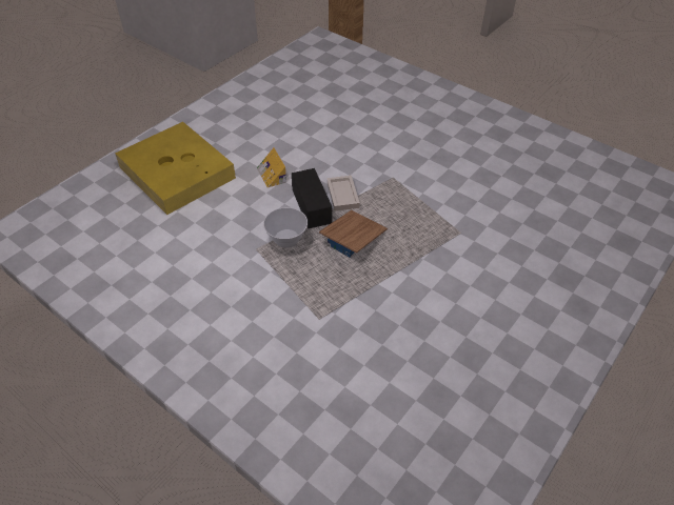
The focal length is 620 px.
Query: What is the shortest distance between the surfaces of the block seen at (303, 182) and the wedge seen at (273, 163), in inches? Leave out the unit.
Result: 1.1
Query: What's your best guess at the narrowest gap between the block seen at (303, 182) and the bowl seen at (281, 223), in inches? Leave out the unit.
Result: 0.3
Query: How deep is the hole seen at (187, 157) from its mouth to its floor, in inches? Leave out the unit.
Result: 0.3
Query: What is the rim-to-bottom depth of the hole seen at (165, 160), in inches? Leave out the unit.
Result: 0.6
